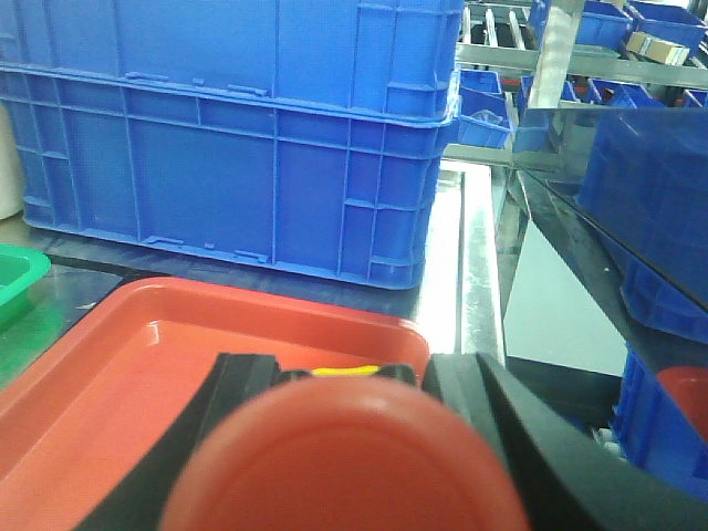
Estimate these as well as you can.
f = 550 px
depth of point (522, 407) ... 9 centimetres
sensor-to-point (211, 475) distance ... 7 centimetres
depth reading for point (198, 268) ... 53 centimetres
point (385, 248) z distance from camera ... 50 centimetres
